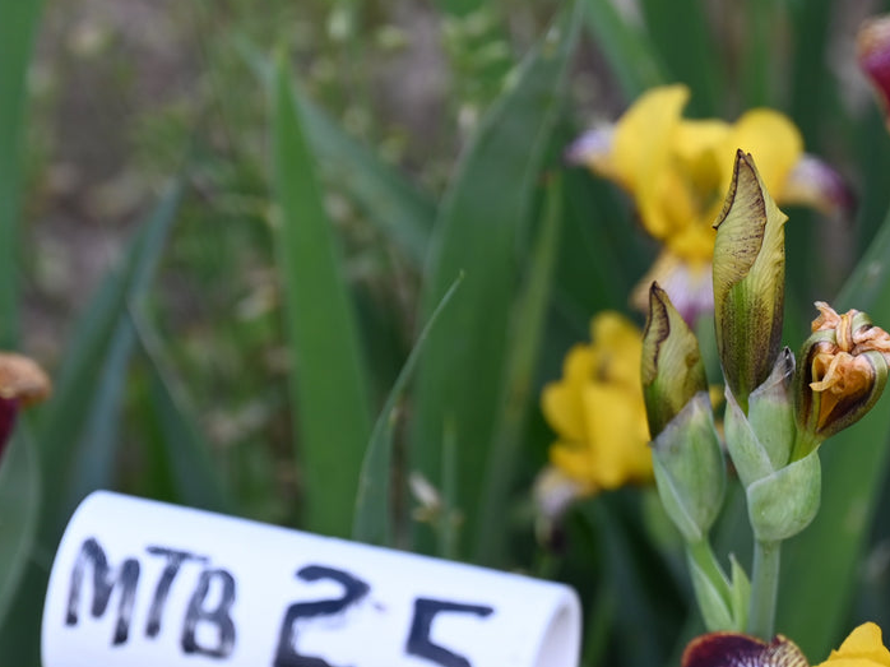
Query: From the image, estimate how long the iris bud at 749,281 really is. (in cm)
Result: around 3.5 centimeters
Query: Planning a pinch grasp on the iris bud at 749,281: how wide is it? (in cm)
Result: About 1.0 centimeters, judging by the image.
